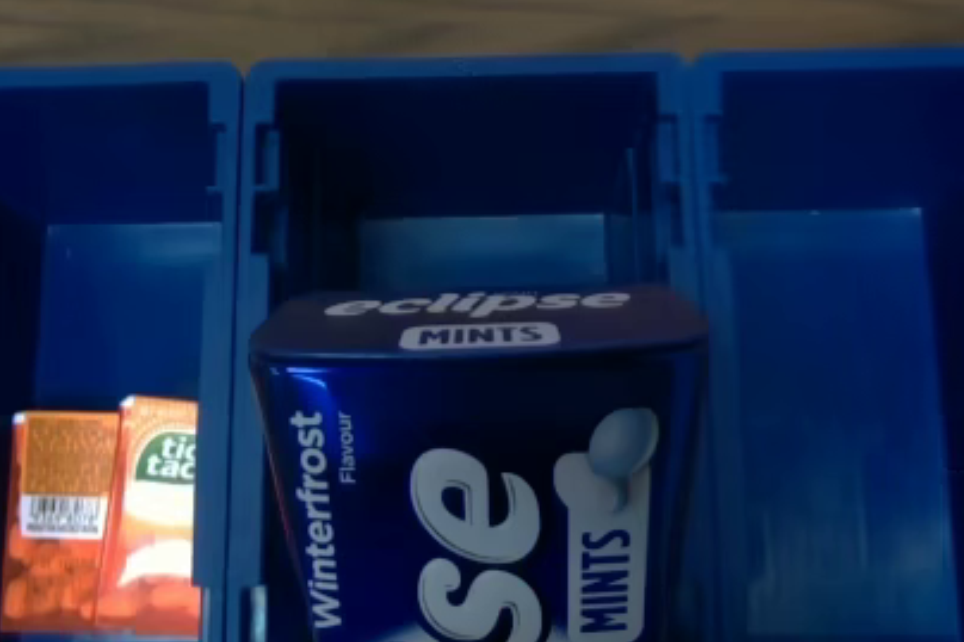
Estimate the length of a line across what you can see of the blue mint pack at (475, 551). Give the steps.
True size ≈ 3.2 cm
Edge pixels: (292, 551), (674, 551)
Size in pixels = 674 - 292 = 382 px
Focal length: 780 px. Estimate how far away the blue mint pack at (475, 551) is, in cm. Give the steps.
Depth = focal length · true size / size in pixels = 780 · 3.2 / 382 = 6.5 cm
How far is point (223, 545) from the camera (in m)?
0.158
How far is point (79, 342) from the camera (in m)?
0.242
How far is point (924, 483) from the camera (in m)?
0.239
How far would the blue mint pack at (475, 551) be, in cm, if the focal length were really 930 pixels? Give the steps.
Depth = focal length · true size / size in pixels = 930 · 3.2 / 382 = 7.8 cm
